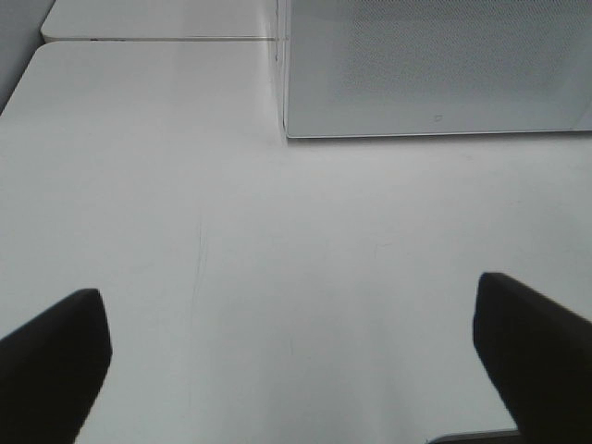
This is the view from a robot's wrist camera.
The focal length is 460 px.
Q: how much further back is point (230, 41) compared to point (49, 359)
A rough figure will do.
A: Looks like 60 centimetres.
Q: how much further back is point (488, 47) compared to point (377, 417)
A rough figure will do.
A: Looks like 12 centimetres.
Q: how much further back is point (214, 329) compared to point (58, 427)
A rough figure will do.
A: Looks like 28 centimetres.
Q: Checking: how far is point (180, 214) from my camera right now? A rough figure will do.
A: The camera is 47 centimetres from point (180, 214).
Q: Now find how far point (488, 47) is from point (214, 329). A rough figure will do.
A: My estimate is 37 centimetres.
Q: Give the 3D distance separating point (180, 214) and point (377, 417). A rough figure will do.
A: Around 26 centimetres.
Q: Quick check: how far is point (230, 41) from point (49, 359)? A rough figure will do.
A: The distance is about 66 centimetres.
